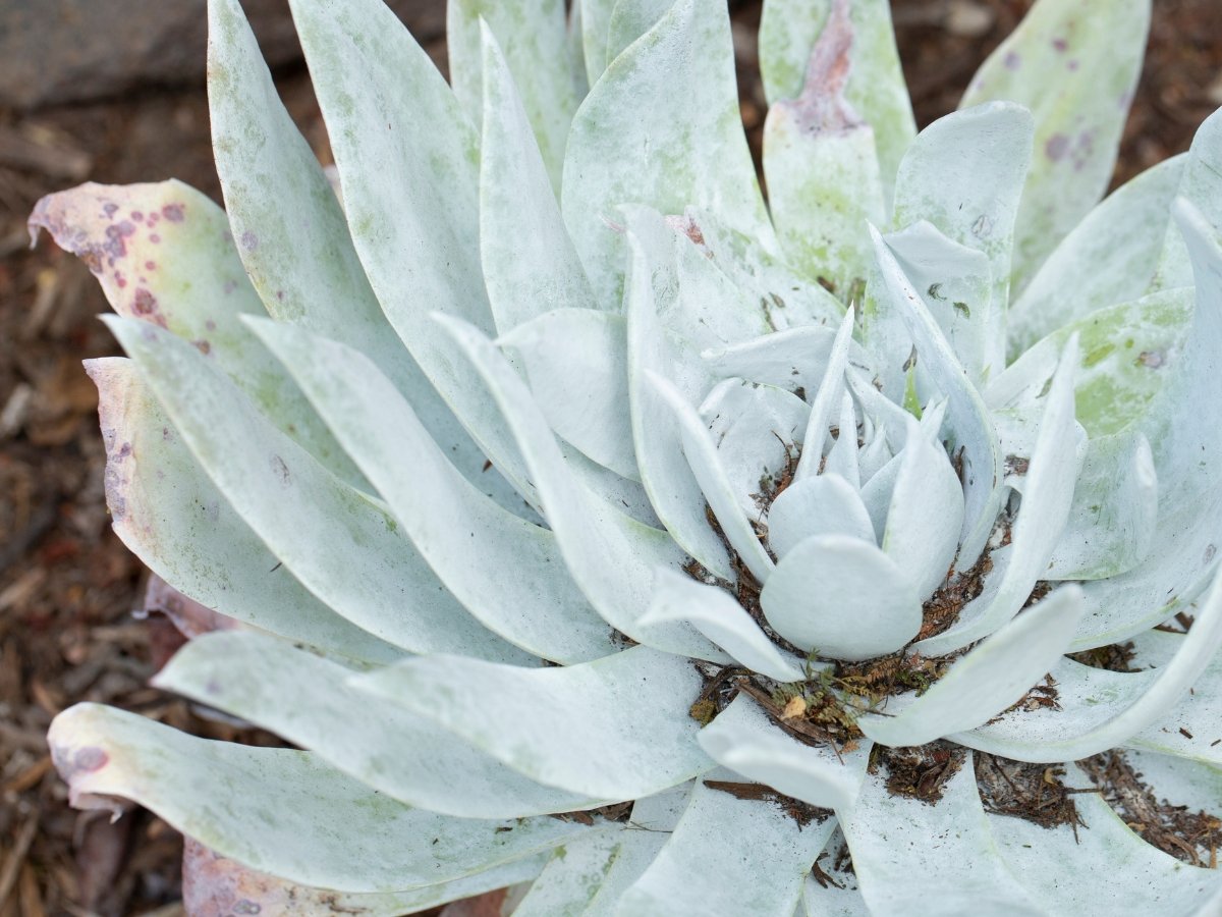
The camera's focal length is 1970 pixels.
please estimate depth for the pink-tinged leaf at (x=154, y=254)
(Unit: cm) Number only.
51.1

